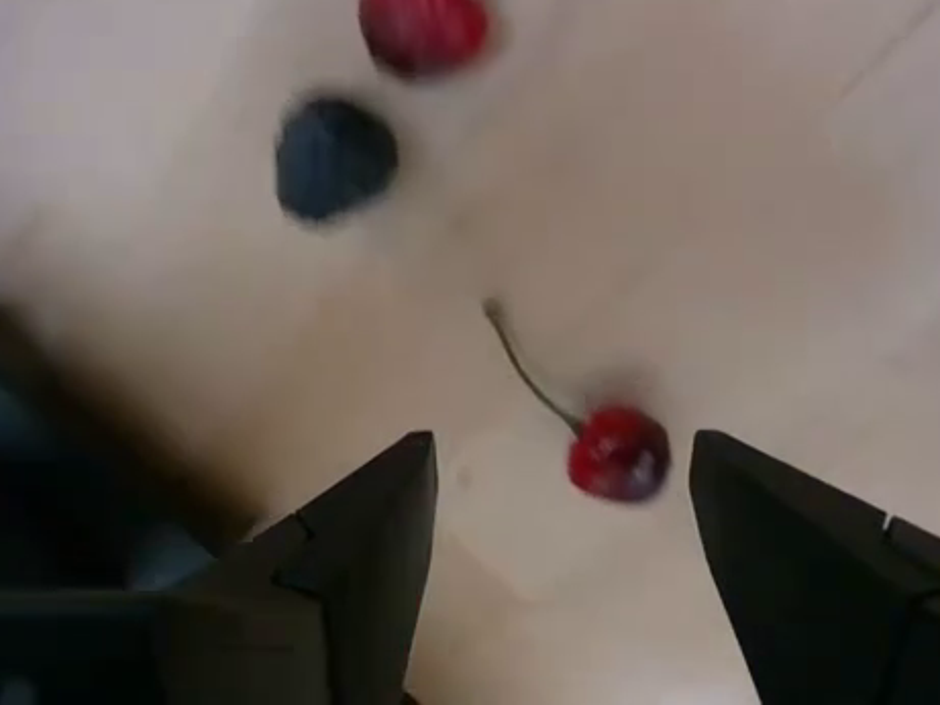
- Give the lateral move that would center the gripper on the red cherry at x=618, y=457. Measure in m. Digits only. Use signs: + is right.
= +0.020
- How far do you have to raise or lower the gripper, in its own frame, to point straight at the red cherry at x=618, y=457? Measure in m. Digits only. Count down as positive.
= +0.022
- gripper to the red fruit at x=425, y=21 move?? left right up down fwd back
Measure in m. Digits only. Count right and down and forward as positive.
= -0.022, -0.070, +0.036
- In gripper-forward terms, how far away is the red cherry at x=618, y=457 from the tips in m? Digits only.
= 0.039
